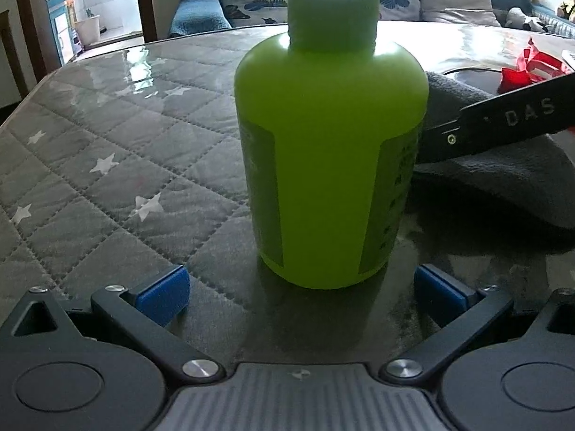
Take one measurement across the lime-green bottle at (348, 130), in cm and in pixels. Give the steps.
Real size ~ 6.3 cm
Opposite edges: (242, 145), (421, 121)
Size in the image = sqrt((421 - 242)**2 + (145 - 121)**2) = 181 px
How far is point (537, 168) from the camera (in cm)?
17.7
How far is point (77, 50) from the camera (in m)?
2.949
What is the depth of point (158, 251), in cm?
18.4
